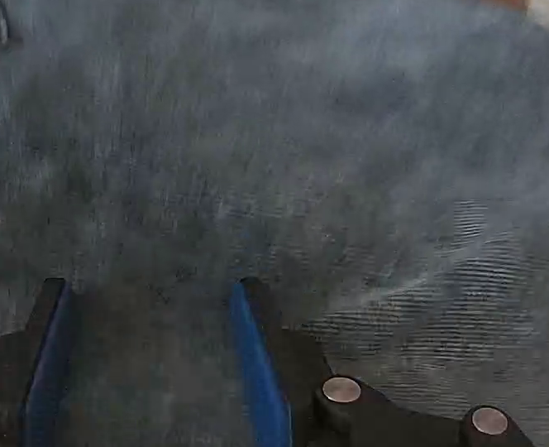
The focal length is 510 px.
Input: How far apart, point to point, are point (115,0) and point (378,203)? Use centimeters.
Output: about 9.7 cm
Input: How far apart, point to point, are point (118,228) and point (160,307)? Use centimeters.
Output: about 2.2 cm
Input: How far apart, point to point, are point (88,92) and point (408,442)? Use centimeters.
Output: about 11.3 cm
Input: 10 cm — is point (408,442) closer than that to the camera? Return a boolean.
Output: true
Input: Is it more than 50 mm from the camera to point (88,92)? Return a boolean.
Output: true
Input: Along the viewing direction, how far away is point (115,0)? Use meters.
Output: about 0.138 m
